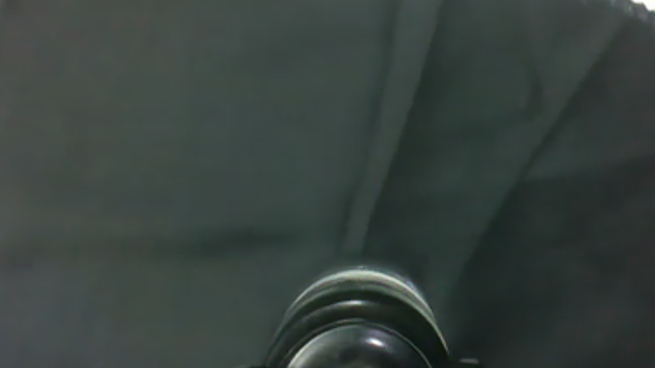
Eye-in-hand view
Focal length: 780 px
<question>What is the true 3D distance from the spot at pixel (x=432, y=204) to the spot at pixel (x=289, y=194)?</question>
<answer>6.4 centimetres</answer>
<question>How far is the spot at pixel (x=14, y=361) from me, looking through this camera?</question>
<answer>36.0 centimetres</answer>
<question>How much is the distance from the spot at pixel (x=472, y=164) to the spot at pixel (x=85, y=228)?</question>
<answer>17.5 centimetres</answer>
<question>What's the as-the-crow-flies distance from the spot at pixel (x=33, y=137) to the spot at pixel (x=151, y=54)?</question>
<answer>6.4 centimetres</answer>
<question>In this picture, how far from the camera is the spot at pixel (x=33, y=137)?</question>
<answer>35.5 centimetres</answer>
